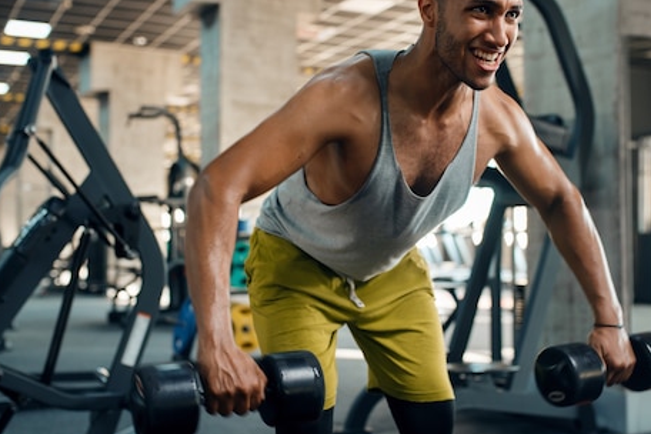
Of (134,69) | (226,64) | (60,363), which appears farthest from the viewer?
(134,69)

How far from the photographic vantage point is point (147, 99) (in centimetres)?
1213

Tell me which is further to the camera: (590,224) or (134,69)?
(134,69)

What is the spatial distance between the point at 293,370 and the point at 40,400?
1.57 meters

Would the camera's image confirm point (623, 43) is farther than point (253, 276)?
Yes

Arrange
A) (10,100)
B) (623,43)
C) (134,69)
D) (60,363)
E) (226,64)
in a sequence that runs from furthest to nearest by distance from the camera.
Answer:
(10,100), (134,69), (226,64), (60,363), (623,43)

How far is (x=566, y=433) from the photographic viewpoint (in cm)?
328

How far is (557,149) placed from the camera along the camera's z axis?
3188mm

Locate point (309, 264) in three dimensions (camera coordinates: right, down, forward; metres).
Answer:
(-0.03, 0.09, 1.61)

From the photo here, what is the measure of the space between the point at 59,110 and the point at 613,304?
1887mm

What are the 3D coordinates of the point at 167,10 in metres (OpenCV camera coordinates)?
(-1.84, -2.41, 9.89)

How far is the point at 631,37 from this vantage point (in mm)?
3328

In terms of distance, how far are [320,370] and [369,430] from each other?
7.25 ft

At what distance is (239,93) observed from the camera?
7.83 metres

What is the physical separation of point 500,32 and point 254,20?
6.90 metres

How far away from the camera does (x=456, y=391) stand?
118 inches

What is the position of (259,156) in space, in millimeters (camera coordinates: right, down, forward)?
(-100, -91, 1275)

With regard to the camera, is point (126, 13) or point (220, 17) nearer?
point (220, 17)

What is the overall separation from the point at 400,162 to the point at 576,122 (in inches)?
80.2

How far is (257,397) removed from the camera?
116 centimetres

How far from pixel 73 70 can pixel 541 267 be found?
11.2 meters

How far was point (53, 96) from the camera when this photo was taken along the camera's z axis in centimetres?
275

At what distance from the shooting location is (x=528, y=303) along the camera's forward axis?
3165 mm
